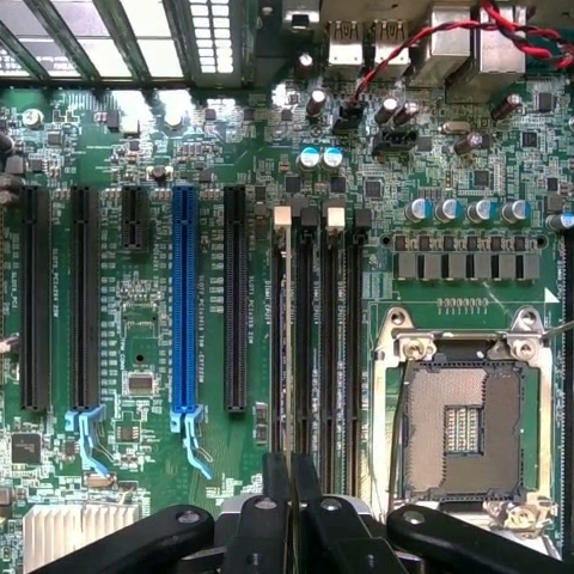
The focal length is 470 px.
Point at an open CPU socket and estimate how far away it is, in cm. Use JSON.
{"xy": [465, 431], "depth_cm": 19.7}
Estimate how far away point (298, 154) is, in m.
0.197
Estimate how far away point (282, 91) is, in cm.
19.7
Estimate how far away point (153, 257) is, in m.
0.196
